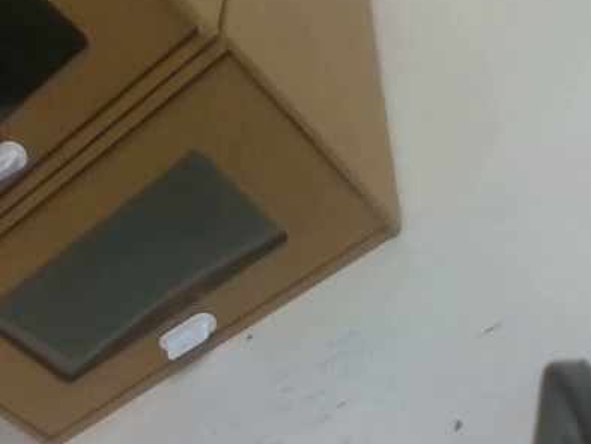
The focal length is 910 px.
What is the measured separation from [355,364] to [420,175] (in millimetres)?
130

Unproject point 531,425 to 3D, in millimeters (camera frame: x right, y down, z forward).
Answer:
(89, 77, 346)

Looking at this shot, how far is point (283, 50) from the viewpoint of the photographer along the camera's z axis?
1.589 ft

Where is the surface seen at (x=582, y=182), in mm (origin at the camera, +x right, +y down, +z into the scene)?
(129, -17, 421)

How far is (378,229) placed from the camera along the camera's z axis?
1.608 ft

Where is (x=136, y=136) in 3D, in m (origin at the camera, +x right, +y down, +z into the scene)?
(-0.080, -0.043, 0.456)

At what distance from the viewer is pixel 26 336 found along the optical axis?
0.539 meters

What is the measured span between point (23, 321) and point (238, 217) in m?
0.151

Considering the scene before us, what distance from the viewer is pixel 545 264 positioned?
401mm

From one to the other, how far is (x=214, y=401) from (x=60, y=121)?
17.5cm

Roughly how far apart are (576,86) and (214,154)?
188 millimetres

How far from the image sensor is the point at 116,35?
16.76 inches

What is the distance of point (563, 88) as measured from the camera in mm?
482

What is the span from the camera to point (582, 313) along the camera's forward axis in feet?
1.202

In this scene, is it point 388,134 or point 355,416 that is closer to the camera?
point 355,416

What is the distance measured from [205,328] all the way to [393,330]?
0.131 meters

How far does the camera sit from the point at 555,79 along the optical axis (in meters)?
0.494

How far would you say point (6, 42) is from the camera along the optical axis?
0.429 m

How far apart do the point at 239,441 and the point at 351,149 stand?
0.164 metres
